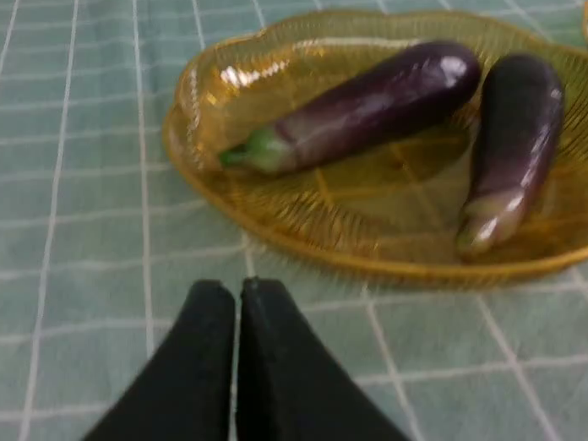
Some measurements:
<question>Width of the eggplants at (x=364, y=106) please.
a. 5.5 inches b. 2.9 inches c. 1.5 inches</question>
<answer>c</answer>
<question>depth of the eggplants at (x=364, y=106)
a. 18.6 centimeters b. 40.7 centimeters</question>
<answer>b</answer>
